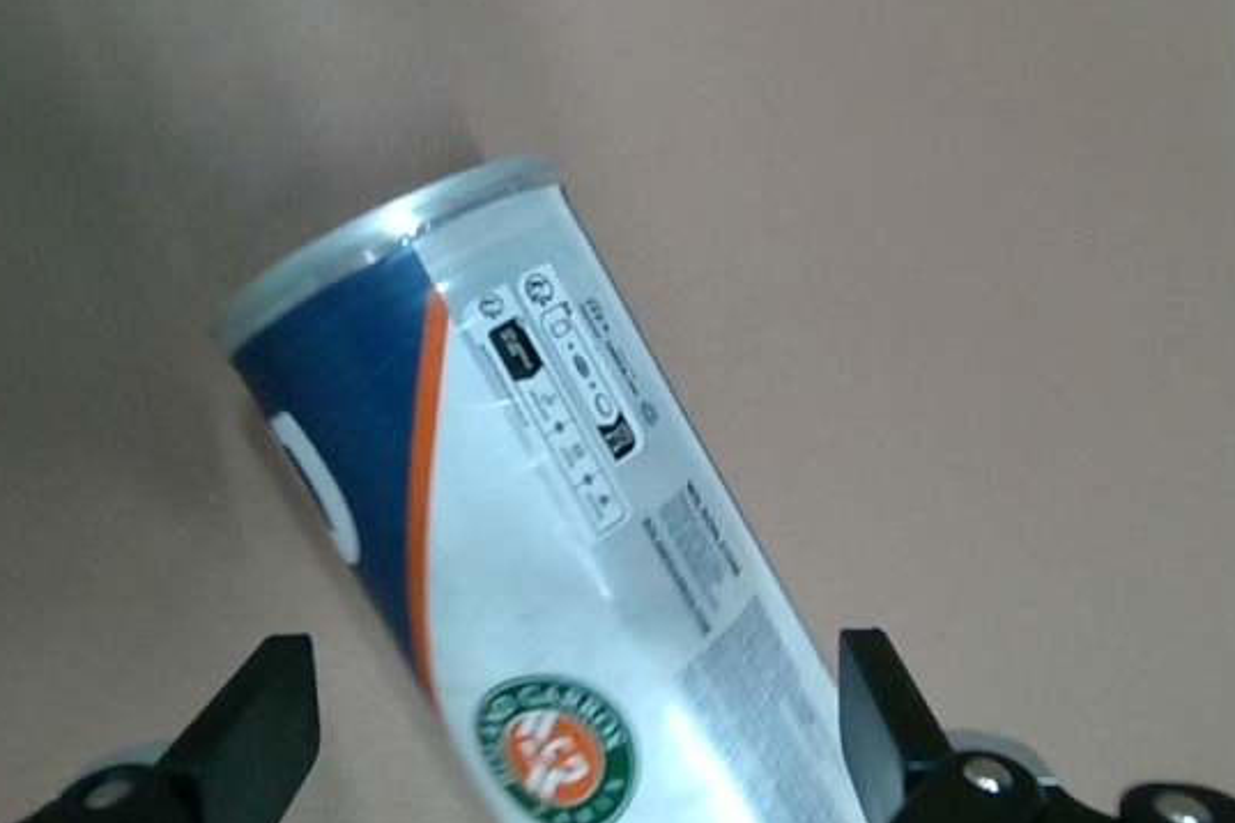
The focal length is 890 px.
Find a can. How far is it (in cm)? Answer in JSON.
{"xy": [456, 382], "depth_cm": 14.9}
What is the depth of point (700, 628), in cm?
15.9
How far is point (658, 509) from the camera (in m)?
0.160
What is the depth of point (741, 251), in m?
0.246
